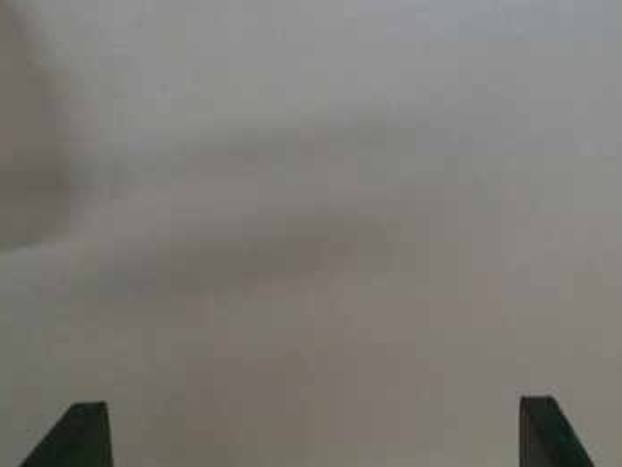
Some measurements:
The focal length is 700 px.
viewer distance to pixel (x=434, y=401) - 27.4 in
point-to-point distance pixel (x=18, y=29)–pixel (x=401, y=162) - 14.5 in
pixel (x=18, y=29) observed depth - 24.9 in
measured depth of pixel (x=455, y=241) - 25.2 in
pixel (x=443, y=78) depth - 23.4 in
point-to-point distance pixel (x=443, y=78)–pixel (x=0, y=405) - 22.0 in
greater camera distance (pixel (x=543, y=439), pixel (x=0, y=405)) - pixel (x=0, y=405)
